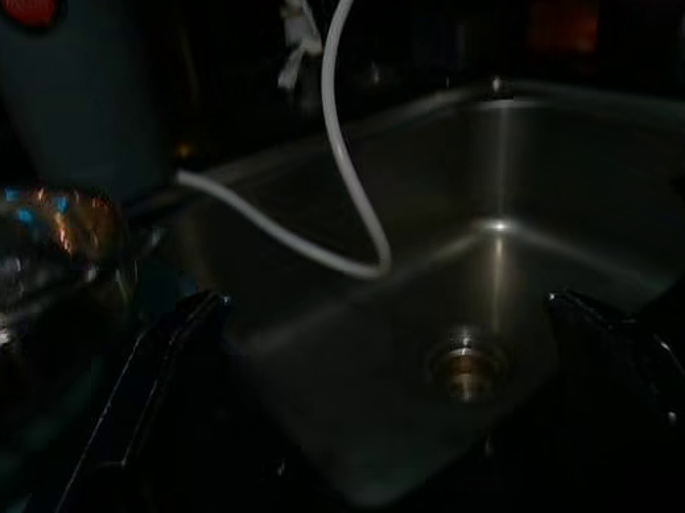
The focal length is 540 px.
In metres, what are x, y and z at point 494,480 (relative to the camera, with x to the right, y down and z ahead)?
(0.051, 0.075, 0.181)

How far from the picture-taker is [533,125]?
2.188 ft

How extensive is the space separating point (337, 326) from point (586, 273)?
1.014ft

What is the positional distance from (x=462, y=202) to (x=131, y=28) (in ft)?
1.484

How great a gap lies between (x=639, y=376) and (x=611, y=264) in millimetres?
636

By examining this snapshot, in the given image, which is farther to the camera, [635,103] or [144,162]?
[635,103]

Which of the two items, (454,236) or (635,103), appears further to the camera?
(454,236)

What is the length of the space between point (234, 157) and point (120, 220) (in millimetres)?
331

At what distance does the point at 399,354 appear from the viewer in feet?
1.962

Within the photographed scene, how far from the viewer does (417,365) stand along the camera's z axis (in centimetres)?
58.2

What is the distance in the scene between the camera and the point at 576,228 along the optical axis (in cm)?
67.2

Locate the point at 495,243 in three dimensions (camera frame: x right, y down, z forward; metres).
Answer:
(0.205, -0.018, 0.719)

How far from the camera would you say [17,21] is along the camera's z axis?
36.3cm

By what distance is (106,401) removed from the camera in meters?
0.072

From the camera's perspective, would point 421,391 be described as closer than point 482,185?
Yes

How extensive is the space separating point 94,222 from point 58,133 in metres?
0.223

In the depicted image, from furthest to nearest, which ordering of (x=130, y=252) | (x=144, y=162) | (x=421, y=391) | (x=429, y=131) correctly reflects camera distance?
(x=429, y=131) > (x=421, y=391) > (x=144, y=162) > (x=130, y=252)

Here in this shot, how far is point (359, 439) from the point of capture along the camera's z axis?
50.8 cm

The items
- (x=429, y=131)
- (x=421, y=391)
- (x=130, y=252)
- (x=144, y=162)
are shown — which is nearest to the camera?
(x=130, y=252)

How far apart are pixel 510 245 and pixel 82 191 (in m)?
0.573

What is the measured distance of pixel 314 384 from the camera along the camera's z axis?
0.567 meters

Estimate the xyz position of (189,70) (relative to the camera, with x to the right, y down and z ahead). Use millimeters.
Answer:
(-146, -178, 511)

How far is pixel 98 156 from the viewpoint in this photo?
0.427 metres
